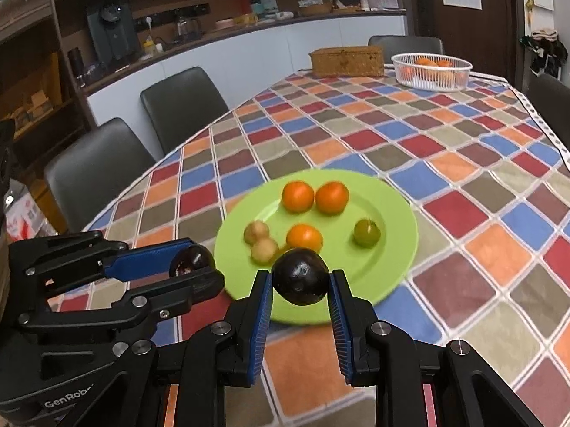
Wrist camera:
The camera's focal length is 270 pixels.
- To grasp the dark fruit near (299,273), what opening width is needed? Give it in centimeters. Digits only.
= 3
- Planning a pinch grasp on the orange near (333,195): how wide is it? Give it in centimeters. Digits only.
= 4
- How far does the camera sit from the green plate? Give it in centimeters. Digits only.
= 24
